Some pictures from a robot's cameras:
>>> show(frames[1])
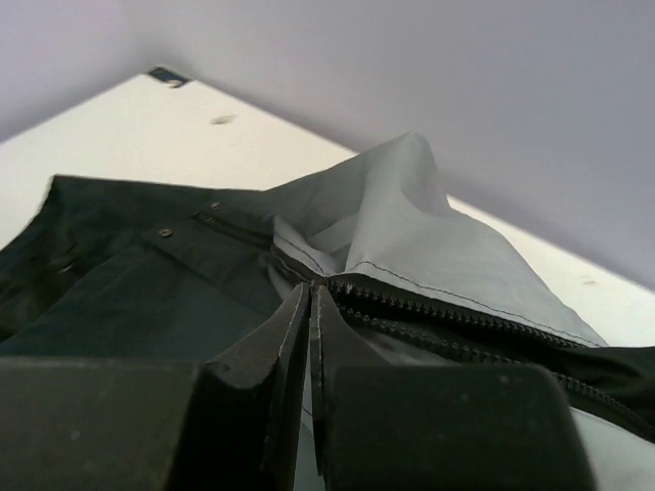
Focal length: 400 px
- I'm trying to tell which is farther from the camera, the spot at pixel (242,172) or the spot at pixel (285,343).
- the spot at pixel (242,172)
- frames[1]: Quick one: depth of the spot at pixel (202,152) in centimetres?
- 54.1cm
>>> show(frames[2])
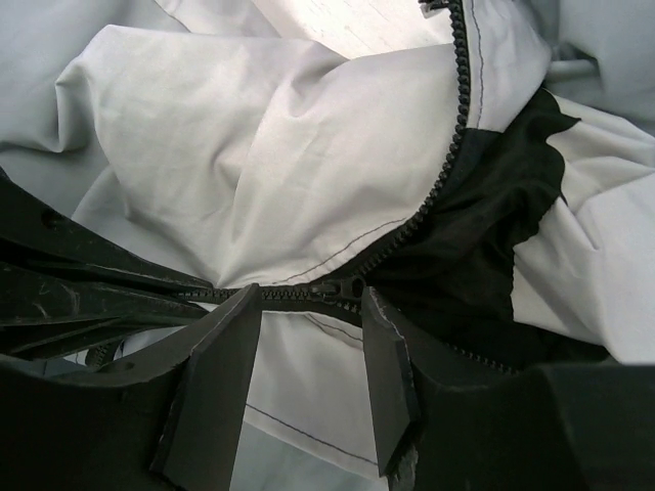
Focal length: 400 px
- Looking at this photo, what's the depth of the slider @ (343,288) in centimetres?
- 16.9cm
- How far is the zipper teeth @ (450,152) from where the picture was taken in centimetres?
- 14.3cm
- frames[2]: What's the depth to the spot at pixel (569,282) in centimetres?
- 14.5cm
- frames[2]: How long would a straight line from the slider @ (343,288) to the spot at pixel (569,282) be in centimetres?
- 8.5cm
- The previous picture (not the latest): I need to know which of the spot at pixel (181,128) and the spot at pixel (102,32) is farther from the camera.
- the spot at pixel (102,32)
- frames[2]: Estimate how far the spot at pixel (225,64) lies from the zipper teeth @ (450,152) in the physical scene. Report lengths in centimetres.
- 10.2cm
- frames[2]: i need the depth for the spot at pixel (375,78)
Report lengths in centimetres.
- 16.2cm
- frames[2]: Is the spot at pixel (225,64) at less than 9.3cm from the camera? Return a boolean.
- false
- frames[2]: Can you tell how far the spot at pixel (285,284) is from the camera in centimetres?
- 18.1cm
